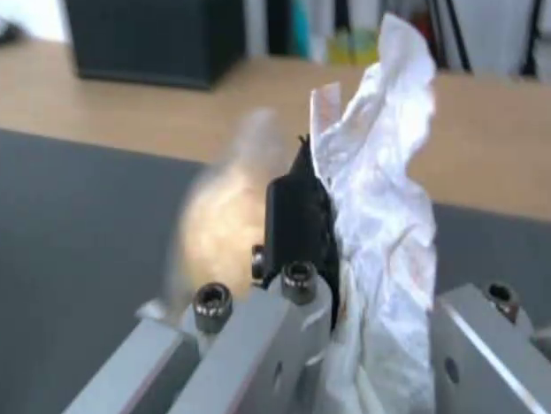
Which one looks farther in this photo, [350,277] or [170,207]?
[170,207]

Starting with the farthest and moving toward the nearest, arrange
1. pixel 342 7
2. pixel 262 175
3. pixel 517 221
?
pixel 342 7
pixel 517 221
pixel 262 175

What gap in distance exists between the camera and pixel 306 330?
9.2 centimetres

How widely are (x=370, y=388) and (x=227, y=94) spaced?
16.65 inches

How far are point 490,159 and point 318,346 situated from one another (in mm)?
317

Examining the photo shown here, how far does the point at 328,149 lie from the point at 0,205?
0.320 meters

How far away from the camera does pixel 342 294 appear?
0.357 ft

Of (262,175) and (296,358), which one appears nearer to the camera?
(296,358)

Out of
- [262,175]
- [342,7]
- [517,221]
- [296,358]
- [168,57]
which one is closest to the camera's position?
[296,358]

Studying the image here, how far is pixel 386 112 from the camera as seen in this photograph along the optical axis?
0.427 feet

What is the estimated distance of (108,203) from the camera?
34.0cm

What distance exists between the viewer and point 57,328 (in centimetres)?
25.1

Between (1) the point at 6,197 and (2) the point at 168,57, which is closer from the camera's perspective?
(1) the point at 6,197

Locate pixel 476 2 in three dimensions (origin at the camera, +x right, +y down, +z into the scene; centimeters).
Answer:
(120.3, -92.2, 249.8)

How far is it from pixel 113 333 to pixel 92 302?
0.096ft

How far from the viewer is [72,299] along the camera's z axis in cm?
26.6

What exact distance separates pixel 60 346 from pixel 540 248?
0.962 ft

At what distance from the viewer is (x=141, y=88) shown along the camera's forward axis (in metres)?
0.531

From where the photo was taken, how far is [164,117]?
0.456 meters

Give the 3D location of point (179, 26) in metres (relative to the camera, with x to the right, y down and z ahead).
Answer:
(-0.109, -0.155, 0.483)

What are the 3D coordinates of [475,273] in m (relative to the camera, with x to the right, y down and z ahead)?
(0.121, 0.030, 0.262)

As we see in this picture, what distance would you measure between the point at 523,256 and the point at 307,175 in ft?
0.679

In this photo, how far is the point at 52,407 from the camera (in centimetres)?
21.4
